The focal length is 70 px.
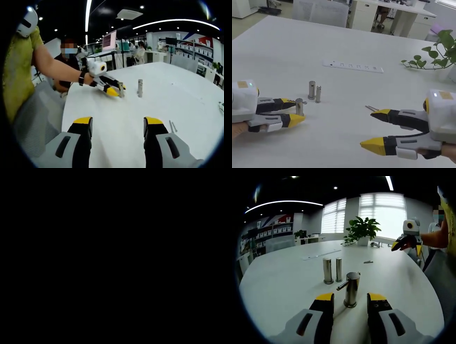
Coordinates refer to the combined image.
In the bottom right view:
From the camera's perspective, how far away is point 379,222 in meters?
2.08

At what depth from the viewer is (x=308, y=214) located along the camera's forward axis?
4141 mm

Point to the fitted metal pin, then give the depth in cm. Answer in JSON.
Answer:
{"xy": [352, 288], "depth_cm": 10.1}

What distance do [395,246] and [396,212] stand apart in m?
2.46

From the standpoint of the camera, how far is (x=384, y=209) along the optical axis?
5.987 feet

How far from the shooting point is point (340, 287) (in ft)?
0.28

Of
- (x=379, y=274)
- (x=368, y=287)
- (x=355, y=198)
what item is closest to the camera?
(x=368, y=287)

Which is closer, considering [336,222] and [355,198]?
[355,198]

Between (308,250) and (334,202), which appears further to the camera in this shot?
(334,202)

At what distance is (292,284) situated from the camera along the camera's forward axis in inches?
5.77

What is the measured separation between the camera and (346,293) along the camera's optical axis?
112 millimetres

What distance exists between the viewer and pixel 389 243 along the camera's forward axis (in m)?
2.08

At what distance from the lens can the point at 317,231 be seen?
4.09 metres

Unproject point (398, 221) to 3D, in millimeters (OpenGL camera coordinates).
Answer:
(1564, 1279, -1692)

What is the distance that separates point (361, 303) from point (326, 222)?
4311mm

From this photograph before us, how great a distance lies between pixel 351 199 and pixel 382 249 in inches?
118.01

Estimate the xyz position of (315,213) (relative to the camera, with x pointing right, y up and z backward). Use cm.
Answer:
(-235.1, 328.8, -391.1)

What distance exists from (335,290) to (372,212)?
2.78 metres
